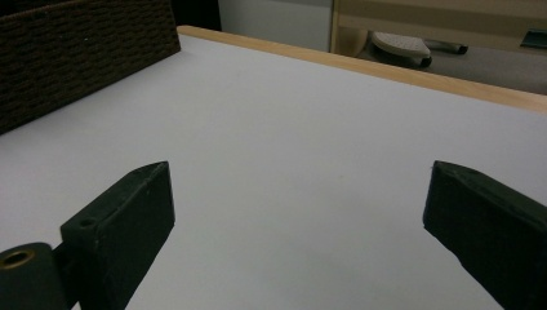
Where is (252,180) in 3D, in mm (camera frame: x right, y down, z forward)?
(-21, 26, 284)

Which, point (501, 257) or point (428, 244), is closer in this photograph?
point (501, 257)

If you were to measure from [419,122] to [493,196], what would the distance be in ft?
0.987

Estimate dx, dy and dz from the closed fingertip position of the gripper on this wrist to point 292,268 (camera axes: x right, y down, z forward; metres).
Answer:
(0.006, 0.079, 0.100)

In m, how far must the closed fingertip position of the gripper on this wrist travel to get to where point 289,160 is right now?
0.189

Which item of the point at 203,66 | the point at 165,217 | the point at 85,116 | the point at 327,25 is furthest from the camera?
the point at 327,25

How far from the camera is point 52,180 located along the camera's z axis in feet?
0.979

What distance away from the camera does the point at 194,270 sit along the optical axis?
21.5cm

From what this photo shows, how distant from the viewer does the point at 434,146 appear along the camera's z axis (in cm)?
30.5

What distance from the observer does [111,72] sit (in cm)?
45.0

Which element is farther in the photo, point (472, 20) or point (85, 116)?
point (472, 20)

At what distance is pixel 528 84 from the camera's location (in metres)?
1.486

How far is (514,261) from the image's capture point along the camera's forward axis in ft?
0.209

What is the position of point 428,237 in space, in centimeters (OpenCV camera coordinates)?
(12.6, 6.6, 22.5)

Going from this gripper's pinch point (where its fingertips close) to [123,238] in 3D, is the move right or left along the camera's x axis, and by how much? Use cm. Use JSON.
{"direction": "left", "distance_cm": 4.5}

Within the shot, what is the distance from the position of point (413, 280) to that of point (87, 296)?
0.207 m

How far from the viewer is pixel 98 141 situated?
34.6cm

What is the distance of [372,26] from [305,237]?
4.581 ft

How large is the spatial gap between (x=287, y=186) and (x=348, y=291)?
0.356 feet

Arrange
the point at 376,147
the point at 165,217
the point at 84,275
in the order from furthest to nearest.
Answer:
1. the point at 376,147
2. the point at 165,217
3. the point at 84,275

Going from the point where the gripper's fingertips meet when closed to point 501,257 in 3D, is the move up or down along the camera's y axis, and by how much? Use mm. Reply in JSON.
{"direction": "down", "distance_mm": 18}

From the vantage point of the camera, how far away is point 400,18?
4.169ft

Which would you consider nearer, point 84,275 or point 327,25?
point 84,275

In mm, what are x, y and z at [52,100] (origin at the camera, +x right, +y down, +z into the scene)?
(-313, -77, 394)

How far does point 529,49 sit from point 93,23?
144.7 cm

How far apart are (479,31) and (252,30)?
1.163 m

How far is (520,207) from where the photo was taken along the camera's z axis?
0.064m
